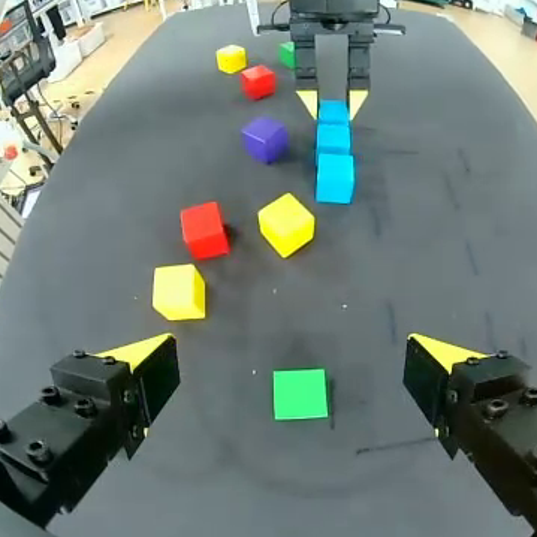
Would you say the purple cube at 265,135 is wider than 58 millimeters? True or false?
false
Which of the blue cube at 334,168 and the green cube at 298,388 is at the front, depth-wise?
the green cube
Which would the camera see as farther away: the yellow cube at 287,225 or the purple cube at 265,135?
the purple cube
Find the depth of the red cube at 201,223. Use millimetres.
227 millimeters
